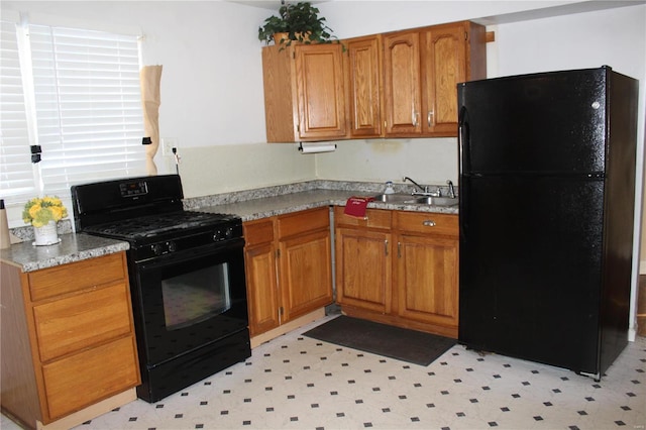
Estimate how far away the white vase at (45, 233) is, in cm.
294.7
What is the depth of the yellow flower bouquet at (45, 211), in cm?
290.8
